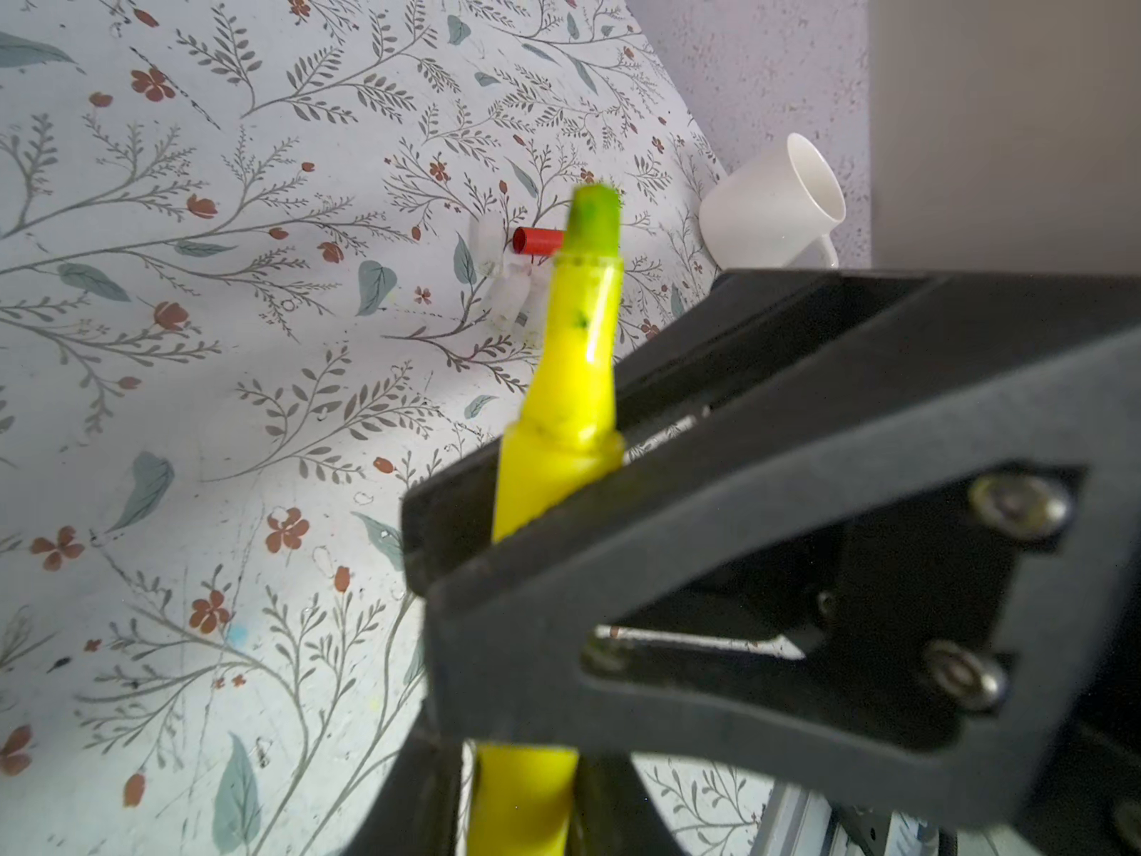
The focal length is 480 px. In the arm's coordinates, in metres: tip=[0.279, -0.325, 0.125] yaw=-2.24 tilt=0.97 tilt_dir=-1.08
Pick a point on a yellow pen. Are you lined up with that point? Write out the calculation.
Yellow pen: at (510, 800)
Where the gripper would land if lowered straight down: (355, 668)
Offset right in the picture ≈ -0.015 m (measured in the arm's xy plane; from this camera angle, the point appears right of the landing spot)
Offset up in the picture ≈ -0.008 m
Picture right, in the arm's axes = (cos(yaw), sin(yaw)) = (cos(-2.24), sin(-2.24)) = (-0.620, -0.784)
Picture up, in the arm's axes = (-sin(yaw), cos(yaw)) = (0.784, -0.620)
Move = offset right × picture right + offset up × picture up = -0.015 × (-0.620, -0.784) + (-0.008) × (0.784, -0.620) = (0.003, 0.017) m
Target = tip + move = (0.279, -0.325) + (0.003, 0.017) = (0.282, -0.308) m
Distance to move = √(0.003² + 0.017²) = 0.017 m
Lined up (within 0.02 m)? 0.017 < 0.02, so yes
